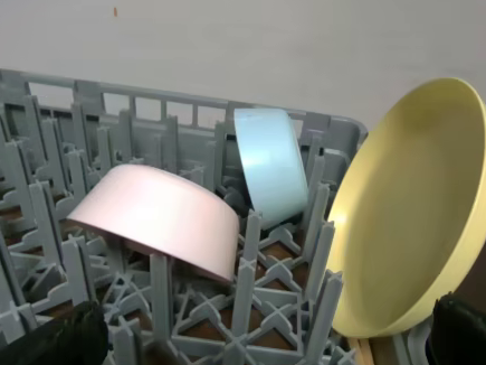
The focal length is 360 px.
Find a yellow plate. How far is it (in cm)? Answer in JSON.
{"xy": [418, 213], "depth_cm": 25.0}
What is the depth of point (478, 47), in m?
0.549
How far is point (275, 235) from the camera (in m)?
0.363
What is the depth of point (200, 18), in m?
0.516
